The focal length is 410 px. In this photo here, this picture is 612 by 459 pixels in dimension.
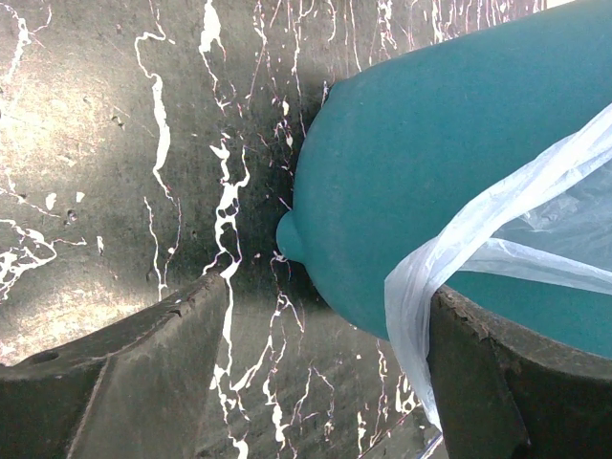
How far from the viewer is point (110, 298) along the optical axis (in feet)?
0.679

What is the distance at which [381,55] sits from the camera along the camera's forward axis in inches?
14.12

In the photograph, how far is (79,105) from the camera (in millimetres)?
193

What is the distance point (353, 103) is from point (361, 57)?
121 mm

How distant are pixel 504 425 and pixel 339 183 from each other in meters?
0.165

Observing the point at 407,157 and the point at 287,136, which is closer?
the point at 407,157

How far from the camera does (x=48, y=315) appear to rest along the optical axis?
0.616 ft

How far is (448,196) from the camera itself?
7.06 inches

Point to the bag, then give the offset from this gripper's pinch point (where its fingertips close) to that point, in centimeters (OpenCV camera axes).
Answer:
(418,292), offset (3.1, 0.1, -2.0)

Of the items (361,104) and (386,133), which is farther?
(361,104)

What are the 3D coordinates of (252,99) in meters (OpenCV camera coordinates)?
(-0.033, -0.082, 0.262)

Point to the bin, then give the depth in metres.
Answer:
(407,154), 0.197 metres

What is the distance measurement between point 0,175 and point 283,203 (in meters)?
0.158

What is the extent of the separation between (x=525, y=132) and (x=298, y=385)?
9.22 inches

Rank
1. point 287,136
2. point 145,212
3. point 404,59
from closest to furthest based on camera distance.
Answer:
1. point 145,212
2. point 404,59
3. point 287,136

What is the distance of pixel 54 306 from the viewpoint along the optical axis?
0.623 feet

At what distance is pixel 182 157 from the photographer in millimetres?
230

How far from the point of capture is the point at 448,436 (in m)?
0.111

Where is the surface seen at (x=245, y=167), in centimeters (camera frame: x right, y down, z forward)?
(-3.7, -3.9, 26.1)
